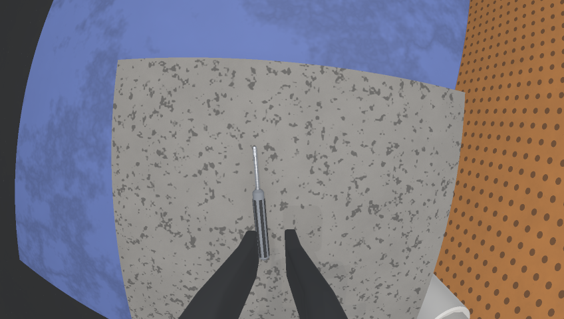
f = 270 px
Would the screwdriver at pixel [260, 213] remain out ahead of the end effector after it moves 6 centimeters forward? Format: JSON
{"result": true}
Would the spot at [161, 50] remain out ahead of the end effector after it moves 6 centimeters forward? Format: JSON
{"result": true}
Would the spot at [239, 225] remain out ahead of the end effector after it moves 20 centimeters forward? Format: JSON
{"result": false}
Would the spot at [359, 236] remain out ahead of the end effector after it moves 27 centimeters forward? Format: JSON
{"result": false}
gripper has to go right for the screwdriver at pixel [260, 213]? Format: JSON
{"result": false}
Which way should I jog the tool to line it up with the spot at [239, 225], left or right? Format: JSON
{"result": "left"}
